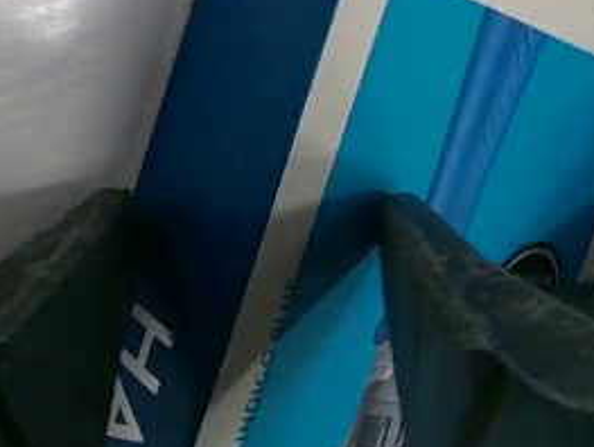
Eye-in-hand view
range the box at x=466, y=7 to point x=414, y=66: 14 millimetres.
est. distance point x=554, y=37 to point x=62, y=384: 106 millimetres.
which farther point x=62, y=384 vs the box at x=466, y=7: The box at x=466, y=7.
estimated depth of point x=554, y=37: 160 millimetres.
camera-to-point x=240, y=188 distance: 133 millimetres.
